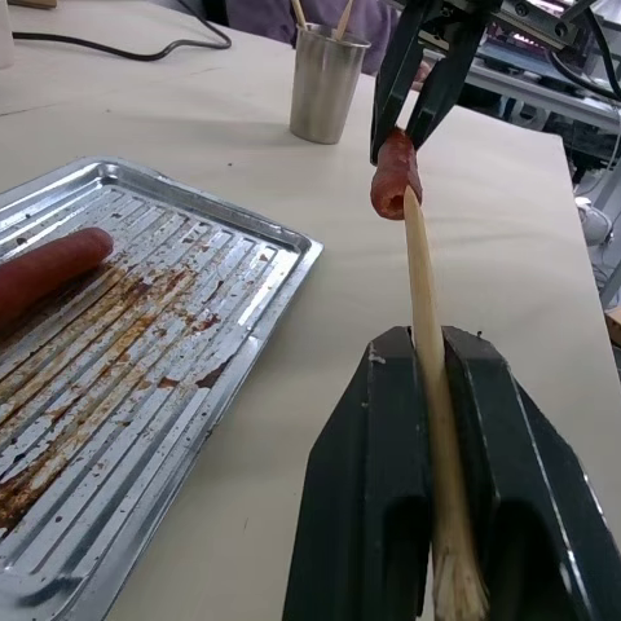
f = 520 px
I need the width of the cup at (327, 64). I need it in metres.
A grasp on the cup at (327, 64) requires a jaw opening of about 0.051 metres.
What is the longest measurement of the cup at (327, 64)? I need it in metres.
The longest visible dimension of the cup at (327, 64) is 0.084 metres.
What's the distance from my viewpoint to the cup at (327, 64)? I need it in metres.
The cup at (327, 64) appears at a camera distance of 0.413 metres.
